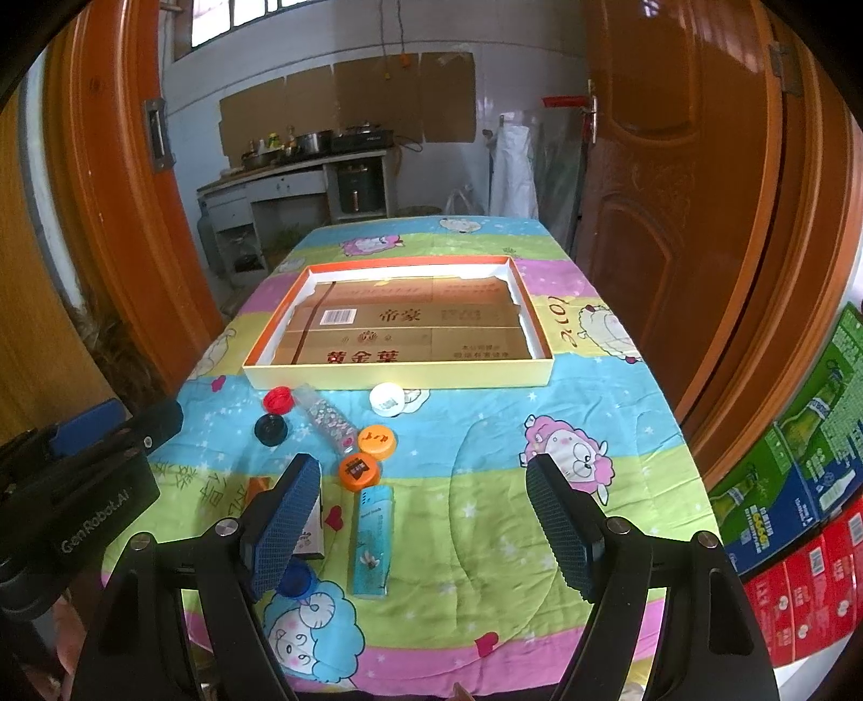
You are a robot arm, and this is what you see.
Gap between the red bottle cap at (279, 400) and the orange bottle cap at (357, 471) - 86 millimetres
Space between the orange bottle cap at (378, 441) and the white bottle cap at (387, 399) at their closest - 21 millimetres
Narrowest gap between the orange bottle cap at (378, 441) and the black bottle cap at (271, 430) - 68 millimetres
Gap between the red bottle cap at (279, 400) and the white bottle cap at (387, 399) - 76 millimetres
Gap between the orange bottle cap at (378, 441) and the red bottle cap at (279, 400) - 81 millimetres
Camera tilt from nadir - 51°
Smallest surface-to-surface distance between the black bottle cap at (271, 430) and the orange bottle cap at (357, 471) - 65 millimetres
